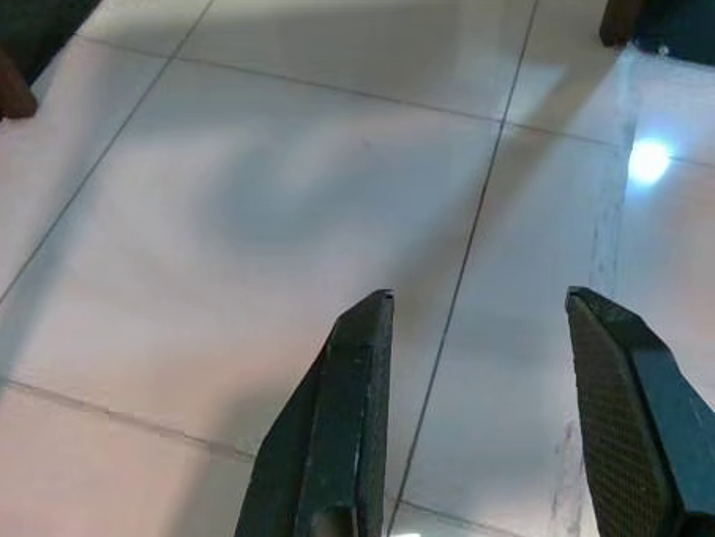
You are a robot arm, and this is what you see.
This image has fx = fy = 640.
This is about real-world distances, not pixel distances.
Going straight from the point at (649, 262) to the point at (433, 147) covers 0.315 meters.
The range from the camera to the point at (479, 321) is 0.740 meters.
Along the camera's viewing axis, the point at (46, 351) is 0.766 meters out.
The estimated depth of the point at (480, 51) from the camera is 0.911 meters.
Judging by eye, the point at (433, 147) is 0.850 meters from the camera.
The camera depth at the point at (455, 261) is 0.780 meters.
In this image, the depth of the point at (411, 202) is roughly 0.820 meters.
